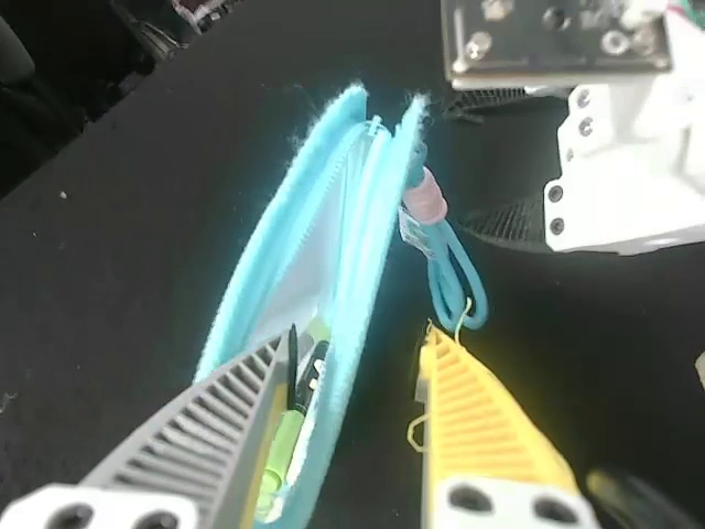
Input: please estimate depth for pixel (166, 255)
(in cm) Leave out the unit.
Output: 36.8
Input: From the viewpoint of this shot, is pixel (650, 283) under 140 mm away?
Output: no
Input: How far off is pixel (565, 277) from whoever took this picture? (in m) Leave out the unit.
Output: 0.295
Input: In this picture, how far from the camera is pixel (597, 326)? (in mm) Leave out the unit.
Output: 283
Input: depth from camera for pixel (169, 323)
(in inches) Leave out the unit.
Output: 13.4
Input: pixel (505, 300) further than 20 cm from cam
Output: yes
